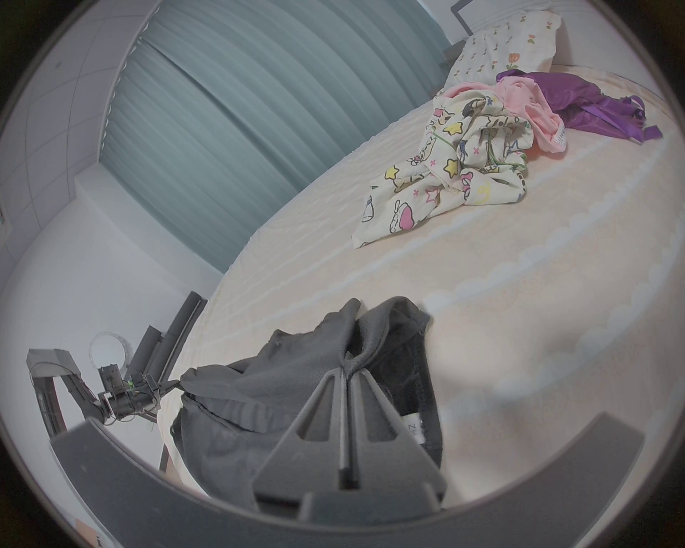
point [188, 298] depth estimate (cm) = 184.4
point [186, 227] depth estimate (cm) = 175.3
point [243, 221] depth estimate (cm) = 174.2
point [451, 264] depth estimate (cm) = 14.8
